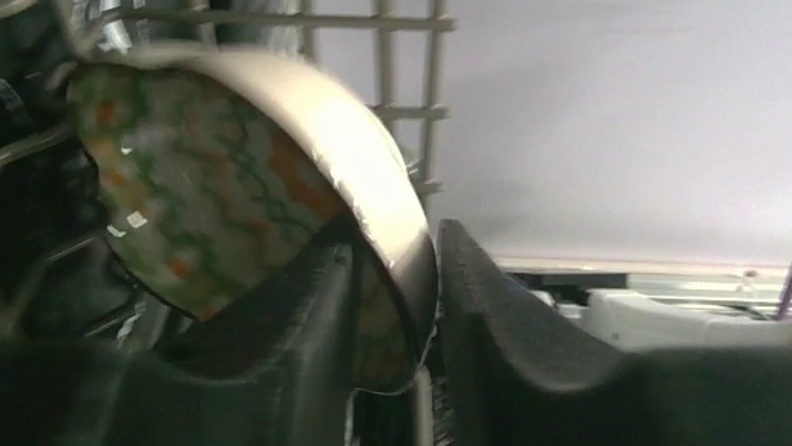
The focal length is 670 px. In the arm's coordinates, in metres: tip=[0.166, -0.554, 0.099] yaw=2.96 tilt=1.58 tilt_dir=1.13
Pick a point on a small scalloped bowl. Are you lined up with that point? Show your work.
Small scalloped bowl: at (239, 147)
Going straight down, the gripper lands at: (25, 225)
Offset right in the picture ≈ 0.000 m
Offset up in the picture ≈ -0.020 m (measured parallel to the ground, though from here the point appears above the landing spot)
Picture right, in the arm's axes = (cos(yaw), sin(yaw)) = (cos(2.96), sin(2.96)) = (-0.984, 0.181)
Picture up, in the arm's axes = (-sin(yaw), cos(yaw)) = (-0.181, -0.984)
Move = offset right × picture right + offset up × picture up = 0.000 × (-0.984, 0.181) + (-0.020) × (-0.181, -0.984) = (0.004, 0.020) m
New position = tip + move = (0.166, -0.554) + (0.004, 0.020) = (0.170, -0.534) m
Distance to move = √(0.004² + 0.020²) = 0.02040 m
Lined up (within 0.02 m)? 0.02040 ≥ 0.02, so no
